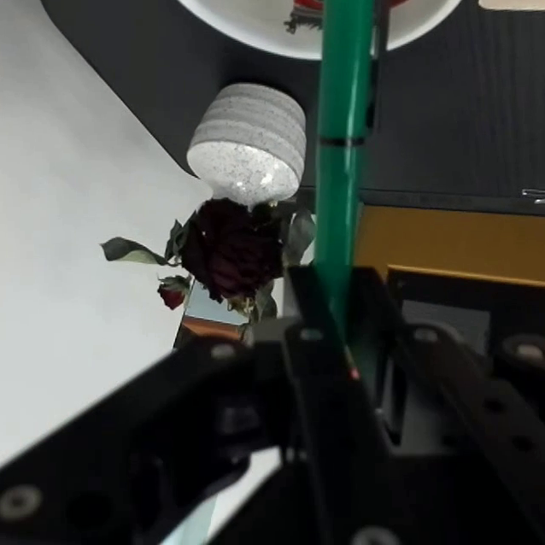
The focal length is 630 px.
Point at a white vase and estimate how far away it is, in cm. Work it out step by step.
Pixel: (249, 138)
Endpoints: (235, 200), (264, 85)
Size in pixels = √((264 - 235)² + (200 - 85)²) = 119 px
Physical size ≈ 7.3 cm
Depth = focal length × physical size / size in pixels = 630 × 7.3 / 119 = 38.6 cm
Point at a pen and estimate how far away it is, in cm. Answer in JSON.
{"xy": [342, 84], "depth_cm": 14.2}
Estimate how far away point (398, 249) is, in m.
2.297
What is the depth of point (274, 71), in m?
0.382
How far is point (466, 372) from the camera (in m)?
0.110
